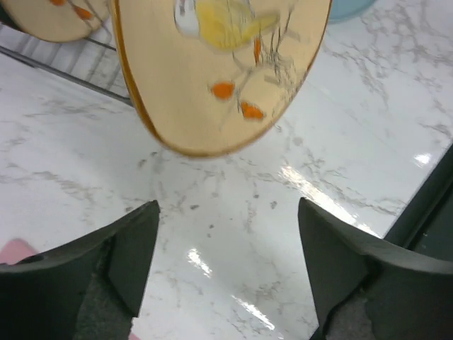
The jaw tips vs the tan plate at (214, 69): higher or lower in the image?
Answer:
Lower
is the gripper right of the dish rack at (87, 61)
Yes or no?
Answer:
Yes
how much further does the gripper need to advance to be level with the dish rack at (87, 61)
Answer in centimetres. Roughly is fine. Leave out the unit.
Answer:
29
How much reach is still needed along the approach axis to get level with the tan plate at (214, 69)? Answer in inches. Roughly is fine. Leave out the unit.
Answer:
4
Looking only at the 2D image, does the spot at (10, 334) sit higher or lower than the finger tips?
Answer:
Lower
